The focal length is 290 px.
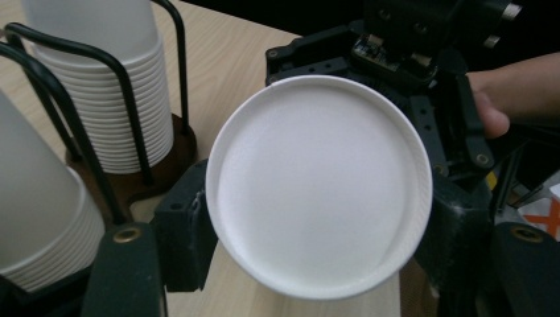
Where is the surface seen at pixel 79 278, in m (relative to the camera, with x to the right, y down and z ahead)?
(-0.044, 0.026, 0.063)

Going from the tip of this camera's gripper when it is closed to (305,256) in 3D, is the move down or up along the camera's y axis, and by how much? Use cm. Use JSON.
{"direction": "down", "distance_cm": 1.8}

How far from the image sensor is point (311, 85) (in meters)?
0.077

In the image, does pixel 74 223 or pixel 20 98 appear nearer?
pixel 74 223

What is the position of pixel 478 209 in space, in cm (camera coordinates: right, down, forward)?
(4.8, 1.2, 6.8)

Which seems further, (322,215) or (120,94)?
(120,94)

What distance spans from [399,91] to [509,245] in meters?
0.112

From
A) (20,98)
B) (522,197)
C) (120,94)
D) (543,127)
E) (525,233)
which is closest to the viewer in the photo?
(525,233)

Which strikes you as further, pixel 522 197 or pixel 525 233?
pixel 522 197

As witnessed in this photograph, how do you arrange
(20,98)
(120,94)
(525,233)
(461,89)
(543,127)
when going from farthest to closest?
(543,127), (20,98), (120,94), (461,89), (525,233)

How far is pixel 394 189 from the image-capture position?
0.250 ft

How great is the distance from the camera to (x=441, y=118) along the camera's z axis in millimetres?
154

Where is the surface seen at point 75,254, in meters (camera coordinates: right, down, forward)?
(-0.121, 0.057, 0.168)

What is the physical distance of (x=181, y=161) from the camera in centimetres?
25.4

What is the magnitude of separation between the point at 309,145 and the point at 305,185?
0.011 meters

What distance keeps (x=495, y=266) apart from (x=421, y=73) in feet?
0.379

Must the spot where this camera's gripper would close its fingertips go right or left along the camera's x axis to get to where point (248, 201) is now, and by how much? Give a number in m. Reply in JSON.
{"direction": "left", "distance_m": 0.018}

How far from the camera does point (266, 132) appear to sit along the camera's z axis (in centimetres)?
7.9

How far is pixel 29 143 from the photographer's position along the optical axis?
0.424ft

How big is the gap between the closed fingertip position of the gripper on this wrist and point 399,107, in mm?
76

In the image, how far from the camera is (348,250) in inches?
2.95

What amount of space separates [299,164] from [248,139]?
0.015m

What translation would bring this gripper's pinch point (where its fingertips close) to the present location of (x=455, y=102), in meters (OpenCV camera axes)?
(0.081, -0.037, 0.034)

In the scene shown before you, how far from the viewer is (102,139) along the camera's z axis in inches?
8.03

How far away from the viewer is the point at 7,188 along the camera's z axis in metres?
0.121

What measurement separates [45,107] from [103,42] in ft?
0.239

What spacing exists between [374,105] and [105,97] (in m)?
0.172
